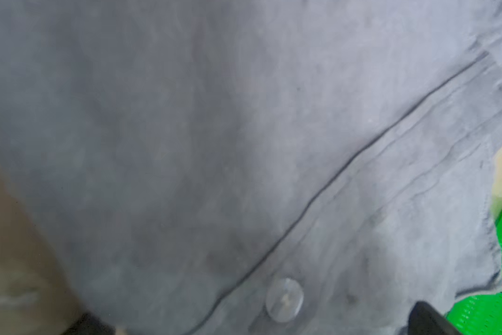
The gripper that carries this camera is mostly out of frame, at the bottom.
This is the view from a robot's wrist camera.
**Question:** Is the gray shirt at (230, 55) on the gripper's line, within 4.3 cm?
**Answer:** no

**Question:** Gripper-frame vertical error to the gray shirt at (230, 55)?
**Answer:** 71 mm up

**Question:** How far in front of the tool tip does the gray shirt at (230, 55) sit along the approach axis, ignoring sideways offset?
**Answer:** 17 mm

